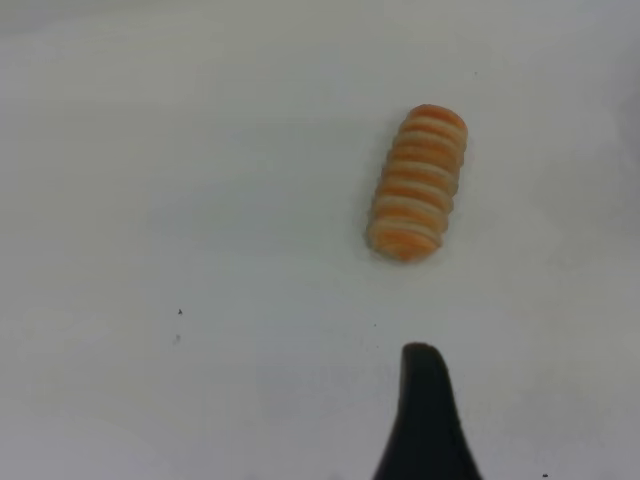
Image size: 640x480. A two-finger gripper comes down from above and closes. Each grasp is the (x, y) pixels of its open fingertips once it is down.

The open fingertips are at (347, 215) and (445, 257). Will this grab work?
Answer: No

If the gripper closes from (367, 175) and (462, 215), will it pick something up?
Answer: Yes

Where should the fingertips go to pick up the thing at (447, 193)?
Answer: [[368, 174], [465, 201]]

